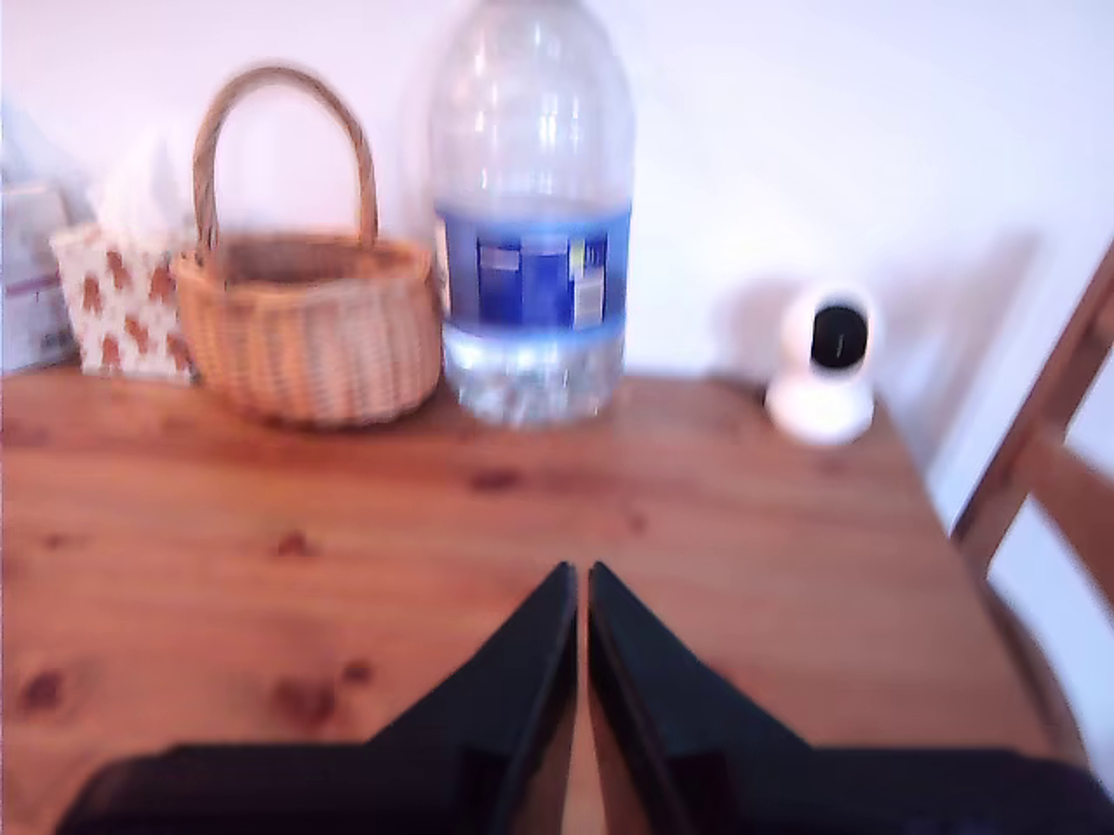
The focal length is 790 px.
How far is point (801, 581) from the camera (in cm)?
47.1
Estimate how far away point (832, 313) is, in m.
0.592
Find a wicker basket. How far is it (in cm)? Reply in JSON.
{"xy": [310, 329], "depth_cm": 57.7}
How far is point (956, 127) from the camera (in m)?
0.610
